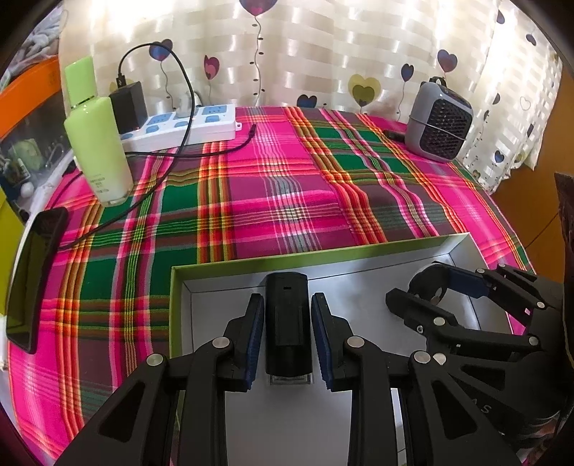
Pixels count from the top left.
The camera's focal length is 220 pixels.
the point at (x=471, y=201) rearward offset from the point at (x=452, y=222): 4 cm
the point at (x=452, y=222)–the point at (x=287, y=260) distance: 22 cm
straight-line distance the point at (x=471, y=201) to the black rectangular plastic block seen at (x=287, y=323): 34 cm
farther from viewpoint the point at (x=334, y=91) vs the point at (x=277, y=394): The point at (x=334, y=91)
3D dist the point at (x=277, y=394) to the point at (x=445, y=374): 9 cm
